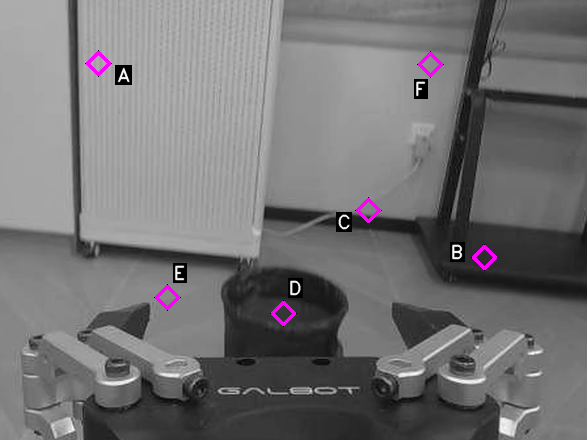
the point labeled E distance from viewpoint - 5 ft.
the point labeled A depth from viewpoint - 5 ft.
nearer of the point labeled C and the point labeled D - The point labeled D.
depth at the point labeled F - 6 ft.
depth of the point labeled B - 6 ft.
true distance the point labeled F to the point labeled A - 4 ft.
